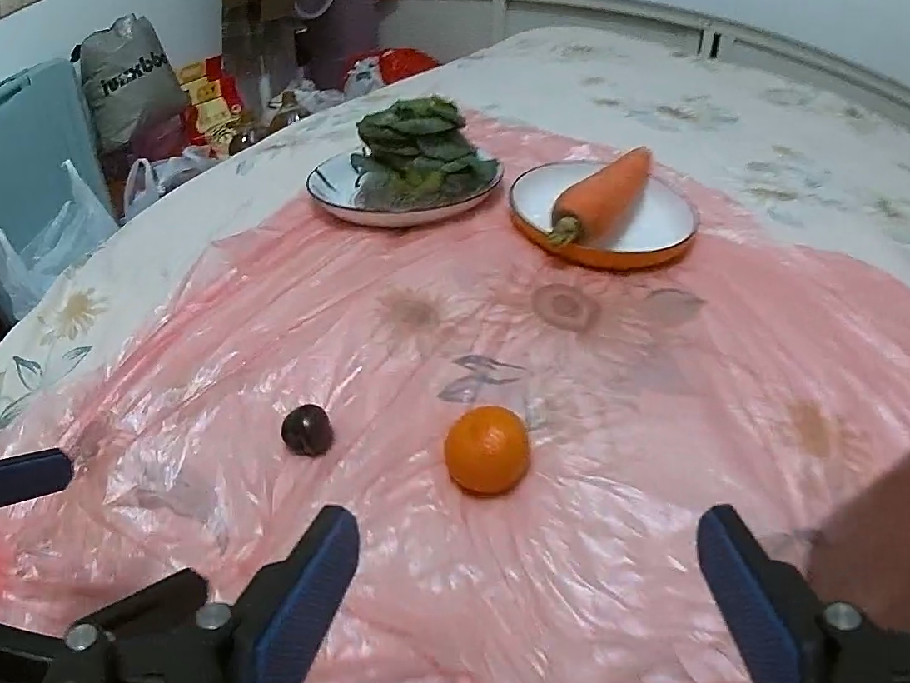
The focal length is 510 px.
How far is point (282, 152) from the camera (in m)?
0.551
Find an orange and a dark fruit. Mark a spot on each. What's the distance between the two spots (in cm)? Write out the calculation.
Orange: pixel (489, 443), depth: about 24.8 cm
Dark fruit: pixel (308, 436), depth: about 25.5 cm
Gap in the image plane: about 9.9 cm
Depth gap = 25.5 - 24.8 = 0.7 cm
Straight-line distance = sqrt(gap in the image plane^2 + depth gap^2) = sqrt(9.9^2 + 0.7^2) = 9.9 cm
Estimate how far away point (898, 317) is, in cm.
38.3
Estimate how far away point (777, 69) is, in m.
1.408
